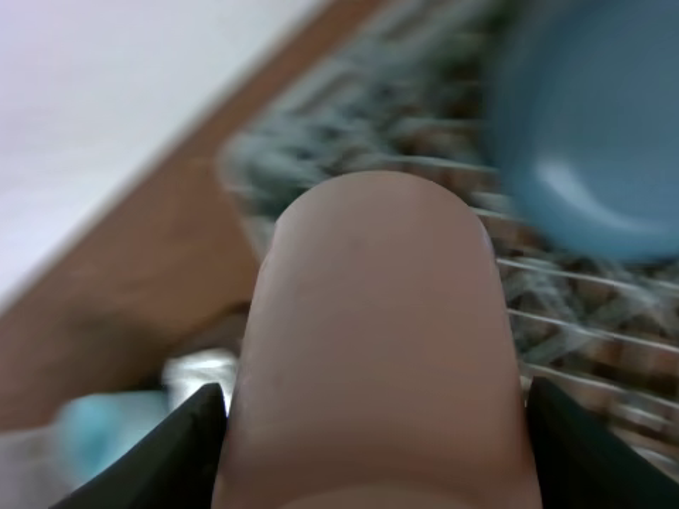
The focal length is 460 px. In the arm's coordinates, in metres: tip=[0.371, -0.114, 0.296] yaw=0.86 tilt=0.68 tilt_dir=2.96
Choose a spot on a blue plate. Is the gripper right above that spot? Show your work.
Blue plate: pixel (652, 89)
Spot straight below the gripper: (382, 420)
Error right in the picture ≈ 0.085 m
Error up in the picture ≈ 0.145 m
Picture right, in the arm's axes = (cos(yaw), sin(yaw)) = (cos(0.86), sin(0.86)) = (0.652, 0.758)
Picture up, in the arm's axes = (-sin(yaw), cos(yaw)) = (-0.758, 0.652)
Move = error right * picture right + error up * picture up = 0.085 * (0.652, 0.758) + 0.145 * (-0.758, 0.652) = (-0.054, 0.159) m
Goal = tip + move = (0.371, -0.114) + (-0.054, 0.159) = (0.317, 0.045) m
Length of the move = sqrt((-0.054)^2 + 0.159^2) = 0.168 m
Lined up (within 0.02 m)? 0.168 >= 0.02, so no
